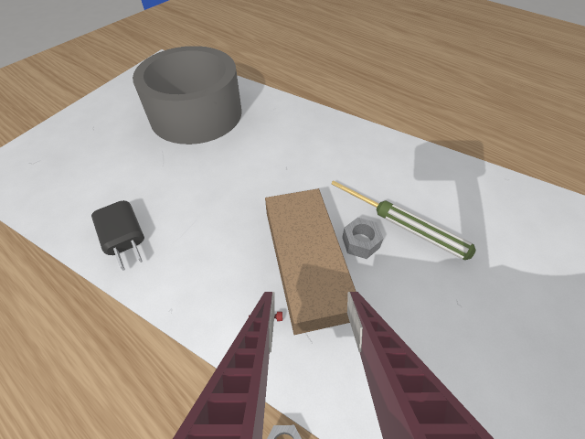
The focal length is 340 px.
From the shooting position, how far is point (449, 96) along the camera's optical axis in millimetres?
384

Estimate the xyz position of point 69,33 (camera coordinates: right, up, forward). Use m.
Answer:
(-1.464, 1.218, 2.246)

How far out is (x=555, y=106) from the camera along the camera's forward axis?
37.3cm

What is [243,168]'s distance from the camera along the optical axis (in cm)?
31.3

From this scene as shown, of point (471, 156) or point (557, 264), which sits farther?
point (471, 156)

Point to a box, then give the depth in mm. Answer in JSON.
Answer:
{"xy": [309, 261], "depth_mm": 229}

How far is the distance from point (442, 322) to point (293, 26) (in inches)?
17.25

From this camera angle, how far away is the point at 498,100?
38.0cm

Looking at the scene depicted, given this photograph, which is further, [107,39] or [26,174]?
[107,39]

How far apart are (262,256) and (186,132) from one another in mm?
148

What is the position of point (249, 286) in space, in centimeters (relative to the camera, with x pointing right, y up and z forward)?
(-3.1, -4.7, 24.2)

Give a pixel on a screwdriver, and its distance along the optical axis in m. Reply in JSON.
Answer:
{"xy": [419, 226], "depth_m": 0.258}

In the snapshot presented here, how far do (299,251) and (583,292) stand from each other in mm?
201

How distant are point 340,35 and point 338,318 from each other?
0.41m

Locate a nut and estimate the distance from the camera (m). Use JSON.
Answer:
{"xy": [366, 230], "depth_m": 0.264}

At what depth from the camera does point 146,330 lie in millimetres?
226

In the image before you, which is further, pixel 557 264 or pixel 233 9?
pixel 233 9

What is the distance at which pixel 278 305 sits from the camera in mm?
234

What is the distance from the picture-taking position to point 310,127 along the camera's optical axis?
0.35 m

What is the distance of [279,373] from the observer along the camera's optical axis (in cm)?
20.8

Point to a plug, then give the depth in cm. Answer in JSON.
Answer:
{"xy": [118, 230], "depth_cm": 25.2}
